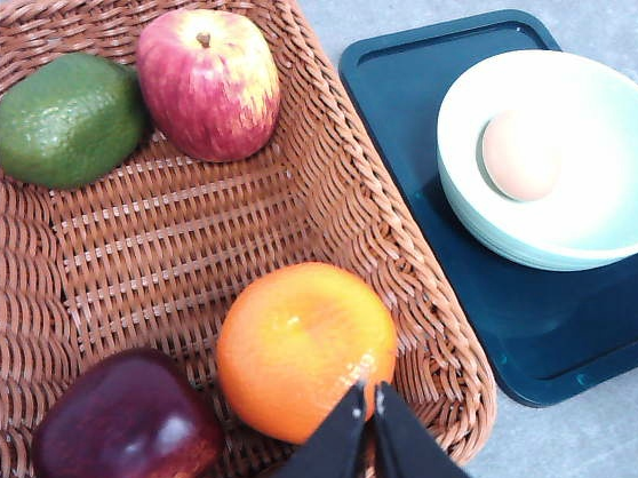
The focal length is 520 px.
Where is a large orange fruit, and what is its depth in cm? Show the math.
Pixel: (308, 331)
Edges: (219, 381), (391, 318)
Size in pixels = sqrt((391 - 219)^2 + (381 - 318)^2) = 183 px
Real size: about 7.5 cm
Depth = focal length * real size / size in pixels = 520 * 7.5 / 183 = 21.3 cm
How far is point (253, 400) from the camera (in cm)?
20.4
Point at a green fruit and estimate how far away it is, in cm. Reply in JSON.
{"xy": [74, 119], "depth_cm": 25.0}
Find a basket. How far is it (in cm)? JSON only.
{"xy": [140, 257], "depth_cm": 27.5}
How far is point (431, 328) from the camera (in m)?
0.230
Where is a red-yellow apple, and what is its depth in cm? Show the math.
Pixel: (208, 79)
Edges: (142, 90), (277, 78)
Size in pixels = sqrt((277 - 142)^2 + (90 - 78)^2) = 136 px
Real size: about 6.7 cm
Depth = focal length * real size / size in pixels = 520 * 6.7 / 136 = 25.6 cm
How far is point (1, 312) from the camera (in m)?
0.221
